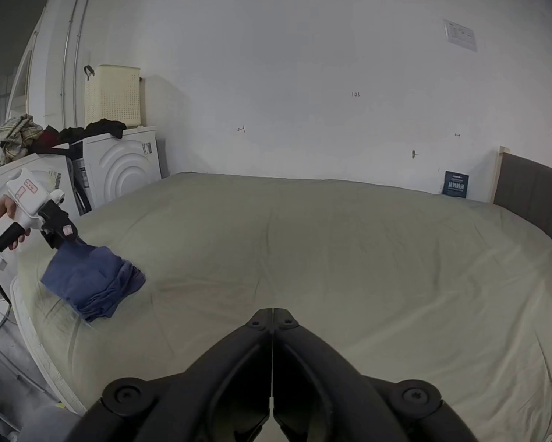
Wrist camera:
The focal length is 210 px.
Operator: Distance from camera: which is greater, the surface at (213, 58) or the surface at (431, 76)? Tell me briefly.
Robot: It would be the surface at (213, 58).
Operator: Distance from camera: which is greater, the surface at (204, 190) or the surface at (207, 108)? Tell me briefly.
Robot: It would be the surface at (207, 108).
Operator: Distance from camera: which is greater, the surface at (217, 115) or the surface at (174, 356)? Tell me briefly.
Robot: It would be the surface at (217, 115).
Operator: Tell me the distance from the viewpoint to the surface at (147, 178). Tell me briefly.
Robot: Estimated at 118.5 centimeters.
Operator: How distant is the surface at (431, 76) from the surface at (174, 356)? Tell me briefly.
Robot: Best guess: 144.0 centimeters.
